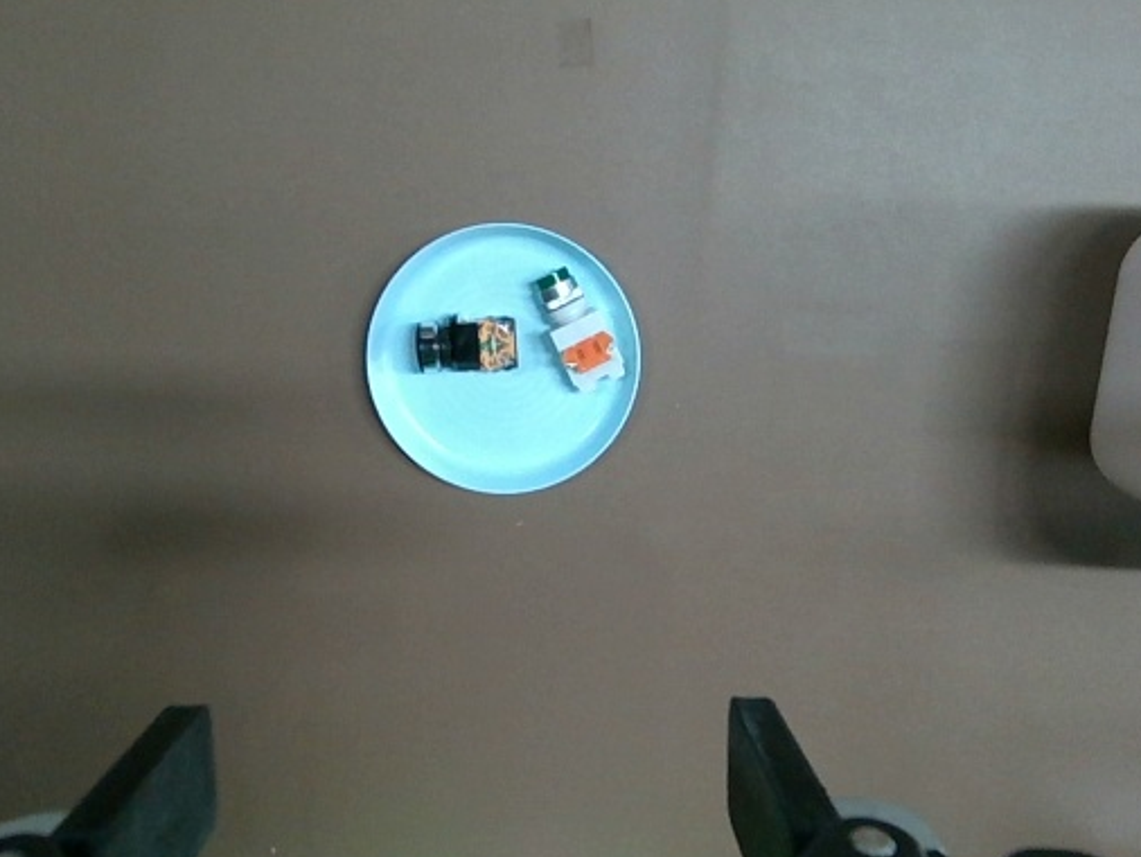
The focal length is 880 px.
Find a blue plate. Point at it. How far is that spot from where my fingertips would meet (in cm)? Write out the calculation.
Where the fingertips would meet: at (476, 721), depth ≈ 16.4 cm
Blue plate: at (515, 431), depth ≈ 61.0 cm
Ahead = object depth - fingertip depth = 61.0 - 16.4 = 44.6 cm
Right of the fingertips ≈ -0.1 cm
Down from the fingertips ≈ -3.4 cm
Straight-line distance = √(ahead² + right² + down²) = √(44.6² + (-0.1)² + (-3.4)²) = 44.7 cm
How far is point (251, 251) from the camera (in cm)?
58.9
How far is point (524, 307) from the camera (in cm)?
59.5
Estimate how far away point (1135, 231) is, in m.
0.589
